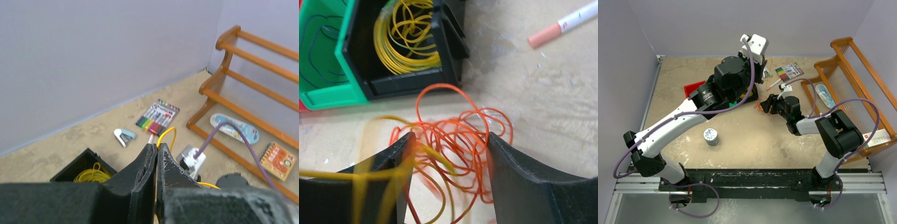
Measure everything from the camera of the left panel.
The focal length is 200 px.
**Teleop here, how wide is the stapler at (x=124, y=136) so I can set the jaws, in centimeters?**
about 4.9 cm

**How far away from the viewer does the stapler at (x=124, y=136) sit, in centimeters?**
about 64.7 cm

